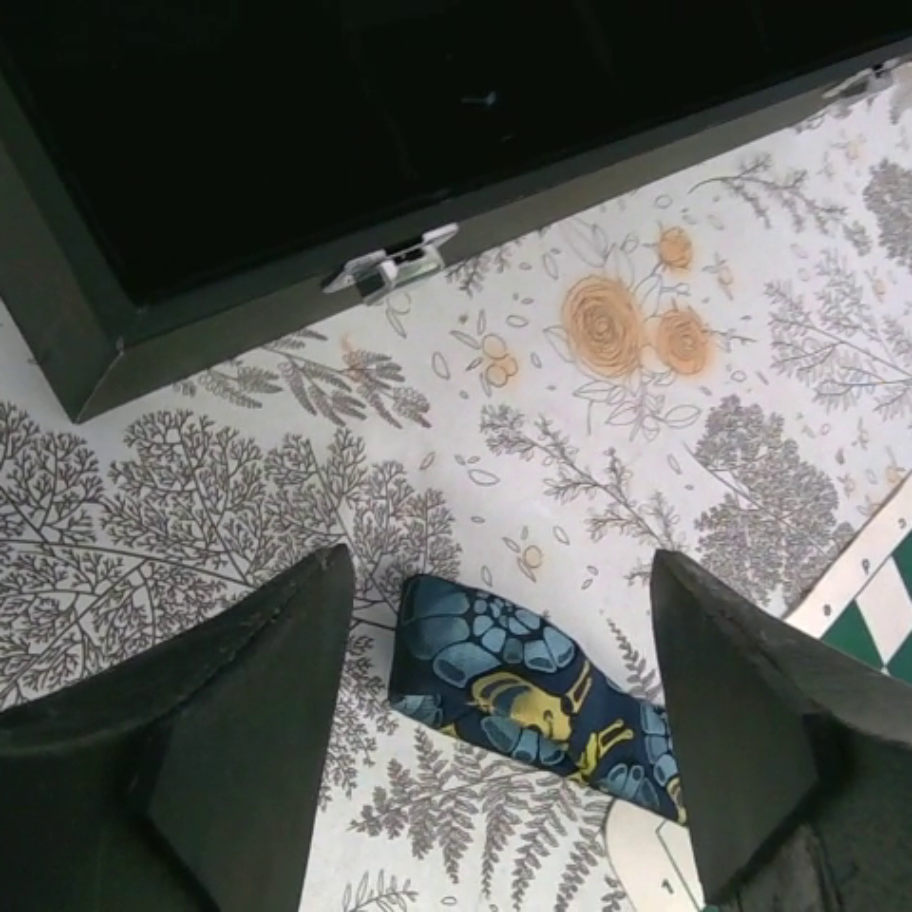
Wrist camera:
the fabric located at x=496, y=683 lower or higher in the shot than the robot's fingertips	Lower.
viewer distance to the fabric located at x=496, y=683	22 centimeters.
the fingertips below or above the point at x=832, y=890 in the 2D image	Above.
